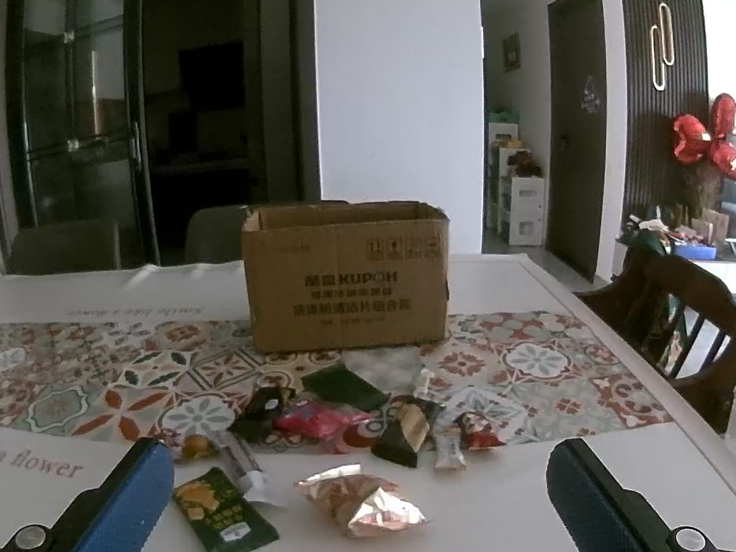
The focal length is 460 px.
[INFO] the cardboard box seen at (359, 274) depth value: 0.509 m
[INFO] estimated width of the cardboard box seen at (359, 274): 0.228 m
